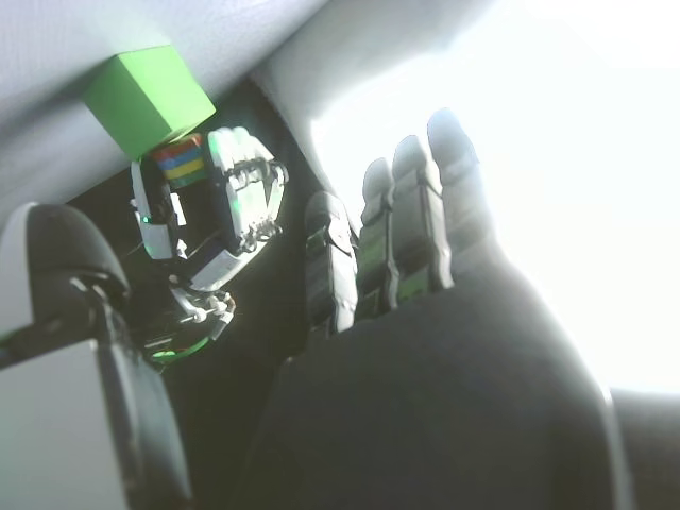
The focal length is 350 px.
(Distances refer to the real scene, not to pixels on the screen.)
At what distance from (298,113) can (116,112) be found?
0.385 metres

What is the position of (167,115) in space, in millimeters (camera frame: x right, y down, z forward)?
(-148, -118, 263)

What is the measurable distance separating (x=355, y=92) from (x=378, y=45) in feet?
0.252

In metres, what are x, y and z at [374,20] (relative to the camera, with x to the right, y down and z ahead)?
(0.014, -0.324, 0.450)

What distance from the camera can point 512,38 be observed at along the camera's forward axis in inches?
15.84

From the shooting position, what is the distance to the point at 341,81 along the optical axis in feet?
1.715

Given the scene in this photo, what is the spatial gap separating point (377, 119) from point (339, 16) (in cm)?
14.1

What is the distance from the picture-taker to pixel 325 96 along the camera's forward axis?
21.79 inches

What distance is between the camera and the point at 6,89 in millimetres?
195

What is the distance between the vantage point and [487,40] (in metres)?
0.414

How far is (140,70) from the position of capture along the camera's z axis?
0.256 m

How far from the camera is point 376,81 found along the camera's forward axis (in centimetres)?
49.8

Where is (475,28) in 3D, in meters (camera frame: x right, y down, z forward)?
(0.132, -0.288, 0.411)

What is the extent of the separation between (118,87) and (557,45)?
436mm

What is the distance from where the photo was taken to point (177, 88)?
285 millimetres

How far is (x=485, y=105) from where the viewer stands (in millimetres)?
456

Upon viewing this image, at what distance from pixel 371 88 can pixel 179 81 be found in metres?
0.296
